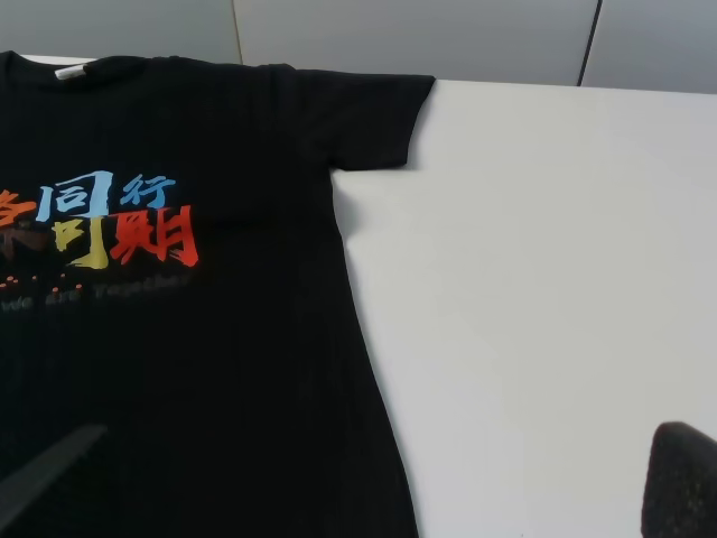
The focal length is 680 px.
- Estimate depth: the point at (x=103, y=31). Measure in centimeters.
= 74.0
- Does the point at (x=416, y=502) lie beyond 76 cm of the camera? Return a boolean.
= false
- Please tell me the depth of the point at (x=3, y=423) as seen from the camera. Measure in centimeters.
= 40.9
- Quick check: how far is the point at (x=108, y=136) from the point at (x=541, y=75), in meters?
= 0.442
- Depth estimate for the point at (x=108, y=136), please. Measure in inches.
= 23.5
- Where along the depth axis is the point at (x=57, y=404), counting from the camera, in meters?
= 0.418
